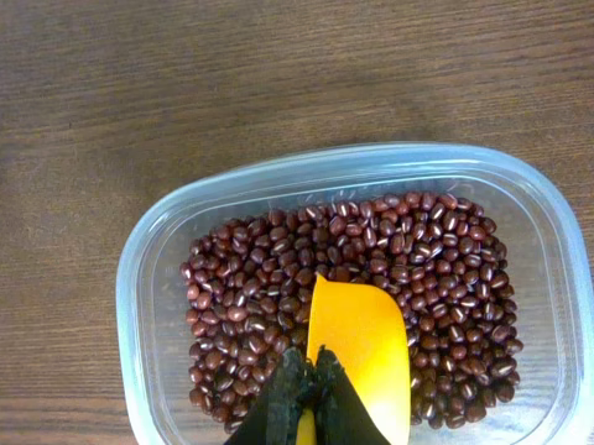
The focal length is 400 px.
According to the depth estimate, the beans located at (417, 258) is 162 millimeters from the camera.
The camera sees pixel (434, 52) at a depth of 205 millimeters.
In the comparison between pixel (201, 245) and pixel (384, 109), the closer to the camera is pixel (201, 245).
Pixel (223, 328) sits 172 millimeters from the camera.
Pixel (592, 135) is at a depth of 192 millimeters.
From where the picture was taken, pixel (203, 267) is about 172 millimeters away.
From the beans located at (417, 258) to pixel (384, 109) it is 87 millimeters.
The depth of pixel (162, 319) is 158 millimeters.
